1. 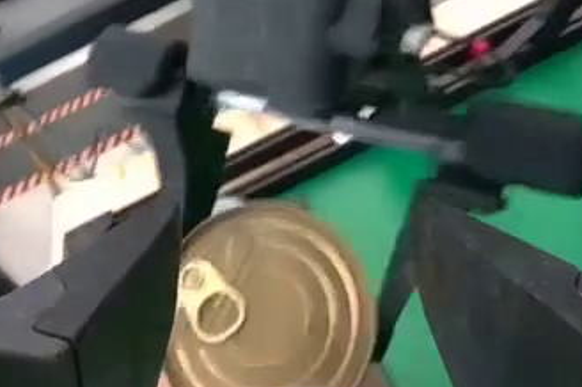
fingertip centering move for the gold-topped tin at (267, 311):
Left 0 centimetres, down 9 centimetres.
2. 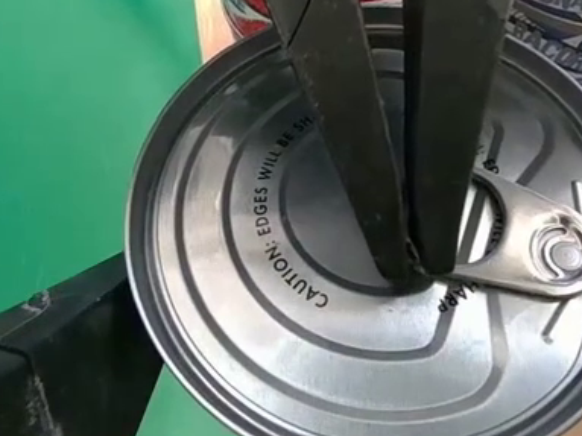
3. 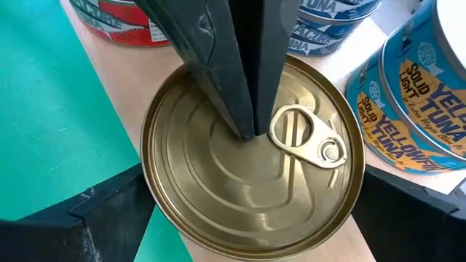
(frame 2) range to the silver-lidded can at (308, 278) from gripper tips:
3 centimetres.
